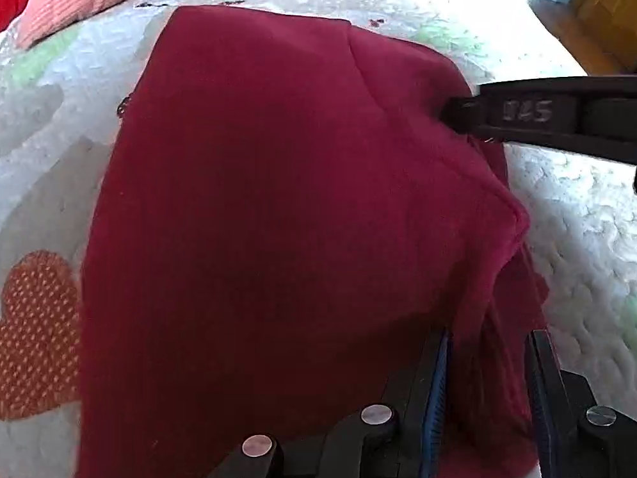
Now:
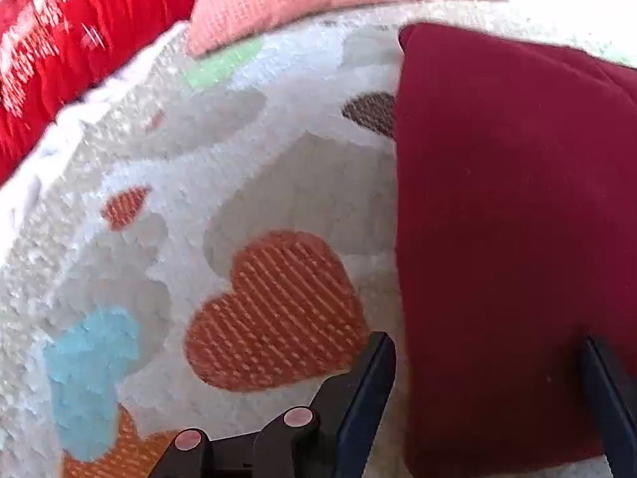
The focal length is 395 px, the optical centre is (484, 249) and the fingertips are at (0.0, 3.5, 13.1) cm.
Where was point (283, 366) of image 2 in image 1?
[30, 396]
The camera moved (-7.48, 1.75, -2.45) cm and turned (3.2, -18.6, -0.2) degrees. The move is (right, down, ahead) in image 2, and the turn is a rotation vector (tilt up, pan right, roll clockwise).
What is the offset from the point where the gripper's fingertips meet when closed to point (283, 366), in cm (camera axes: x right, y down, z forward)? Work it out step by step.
Same point in image 1: (30, 396)
Lens distortion: too large to triangulate
Depth ≈ 14.5 cm
Right of the camera ≈ -8.4 cm
Down from the camera ≈ 4.9 cm
Offset = (right, down, depth) - fingertips = (-8.4, 4.9, 14.5) - (0.0, 3.5, 13.1) = (-8.4, 1.4, 1.4) cm
If I closed now, would that point be between the fingertips? no
